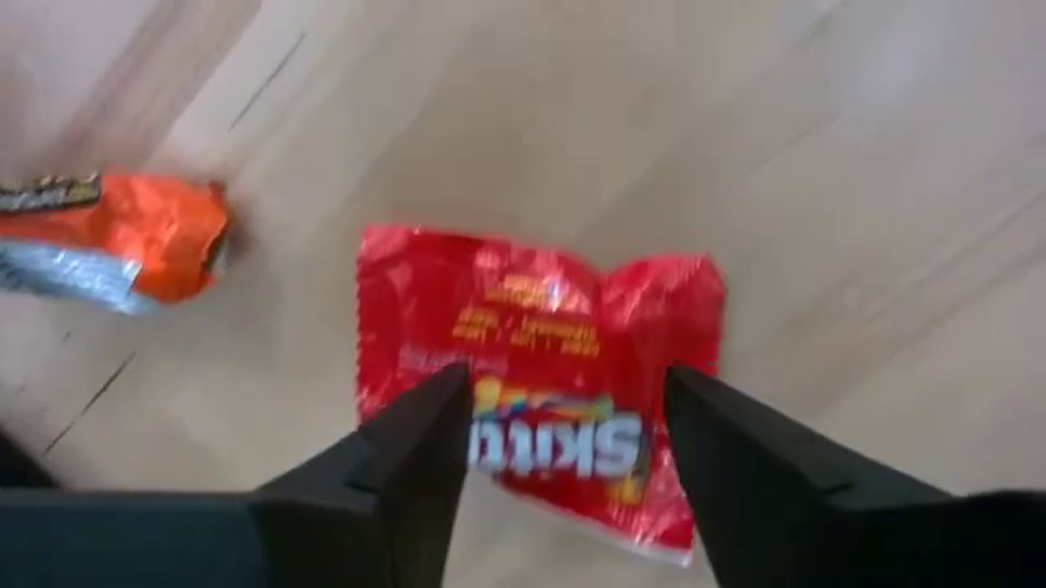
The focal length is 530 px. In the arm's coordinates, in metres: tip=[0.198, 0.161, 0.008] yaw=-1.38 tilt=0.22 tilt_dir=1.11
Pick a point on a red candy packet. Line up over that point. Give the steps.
Red candy packet: pixel (540, 319)
Going straight down, the gripper lands at: (577, 381)
Offset right in the image ≈ -0.008 m
Offset up in the image ≈ 0.014 m
Image right, in the arm's axes = (cos(yaw), sin(yaw)) = (cos(-1.38), sin(-1.38)) = (0.190, -0.982)
Image up, in the arm's axes = (-sin(yaw), cos(yaw)) = (0.982, 0.190)
Move = offset right × image right + offset up × image up = -0.008 × (0.190, -0.982) + 0.014 × (0.982, 0.190) = (0.012, 0.011) m
New position = tip + move = (0.198, 0.161) + (0.012, 0.011) = (0.210, 0.172) m
Length of the move = √(0.012² + 0.011²) = 0.016 m
Lined up before the move (within 0.02 m)? 0.016 < 0.02, so yes
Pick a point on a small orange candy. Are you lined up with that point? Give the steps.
Small orange candy: pixel (123, 245)
Going straight down, the gripper lands at: (577, 381)
Offset right in the image ≈ -0.106 m
Offset up in the image ≈ 0.028 m
Image right, in the arm's axes = (cos(yaw), sin(yaw)) = (cos(-1.38), sin(-1.38)) = (0.190, -0.982)
Image up, in the arm's axes = (-sin(yaw), cos(yaw)) = (0.982, 0.190)
Move = offset right × image right + offset up × image up = -0.106 × (0.190, -0.982) + 0.028 × (0.982, 0.190) = (0.007, 0.109) m
New position = tip + move = (0.198, 0.161) + (0.007, 0.109) = (0.205, 0.270) m
Length of the move = √(0.007² + 0.109²) = 0.109 m
Lined up (within 0.02 m)? 0.109 ≥ 0.02, so no
